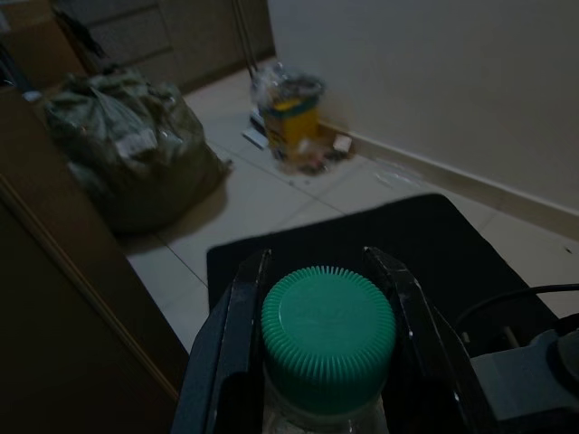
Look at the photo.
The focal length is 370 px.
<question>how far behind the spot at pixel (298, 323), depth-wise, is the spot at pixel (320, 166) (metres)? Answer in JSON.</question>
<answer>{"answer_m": 1.465}</answer>
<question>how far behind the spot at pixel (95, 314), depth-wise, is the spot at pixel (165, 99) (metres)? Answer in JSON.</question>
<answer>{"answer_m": 0.934}</answer>
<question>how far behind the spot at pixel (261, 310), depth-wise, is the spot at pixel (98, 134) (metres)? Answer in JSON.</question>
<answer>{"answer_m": 1.094}</answer>
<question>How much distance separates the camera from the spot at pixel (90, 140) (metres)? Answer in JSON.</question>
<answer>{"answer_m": 1.156}</answer>
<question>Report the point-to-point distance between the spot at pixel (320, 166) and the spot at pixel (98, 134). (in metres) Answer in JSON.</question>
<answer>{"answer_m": 0.830}</answer>
